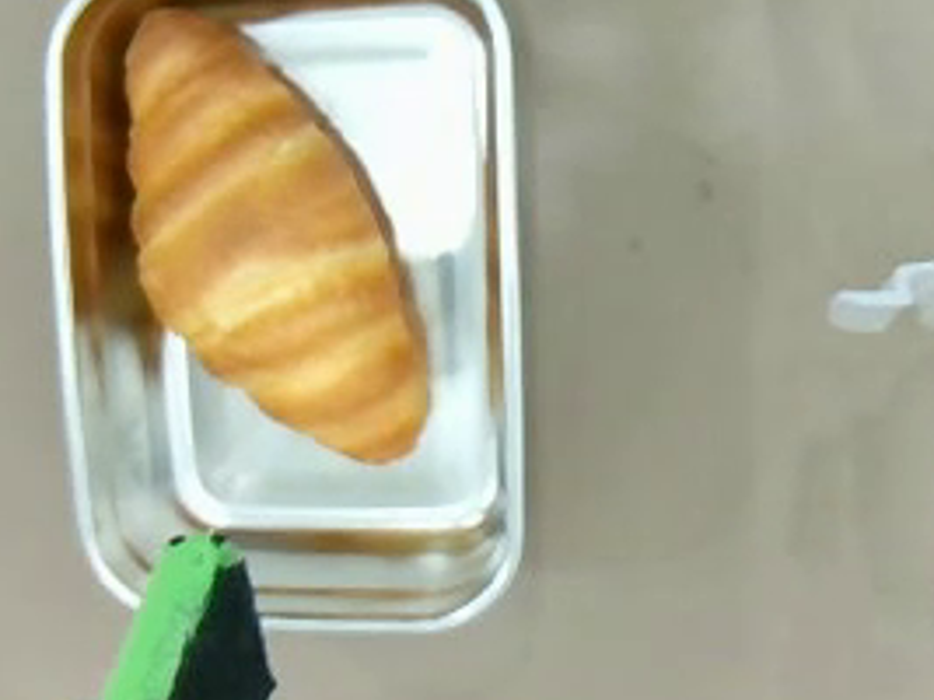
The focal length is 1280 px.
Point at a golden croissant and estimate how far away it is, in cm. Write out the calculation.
Position in the image: (264, 239)
Endpoints: (184, 13), (328, 445)
Span in the image = √((328 − 184)² + (445 − 13)²) = 455 px
True span ≈ 13.1 cm
Depth = focal length × true span ÷ span in the image = 1280 × 13.1 ÷ 455 = 36.9 cm
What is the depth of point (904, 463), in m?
0.391
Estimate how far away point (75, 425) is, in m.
0.336
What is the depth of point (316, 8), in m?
0.372
